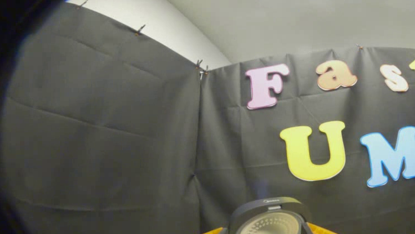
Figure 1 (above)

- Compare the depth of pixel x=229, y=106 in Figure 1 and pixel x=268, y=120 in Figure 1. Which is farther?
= pixel x=229, y=106 in Figure 1
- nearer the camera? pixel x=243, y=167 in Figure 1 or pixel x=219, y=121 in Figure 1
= pixel x=243, y=167 in Figure 1
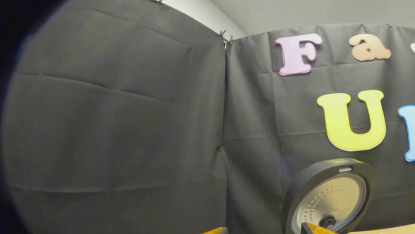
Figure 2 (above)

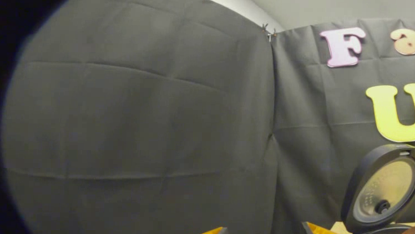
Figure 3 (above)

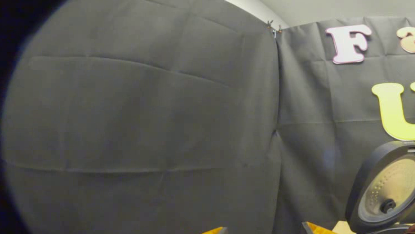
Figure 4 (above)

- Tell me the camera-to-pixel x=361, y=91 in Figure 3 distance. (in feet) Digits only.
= 2.2
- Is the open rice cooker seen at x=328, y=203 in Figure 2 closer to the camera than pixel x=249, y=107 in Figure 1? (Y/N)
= Y
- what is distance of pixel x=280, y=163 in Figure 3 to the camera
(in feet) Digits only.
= 3.0
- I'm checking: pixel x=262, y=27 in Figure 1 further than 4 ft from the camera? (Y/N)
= Y
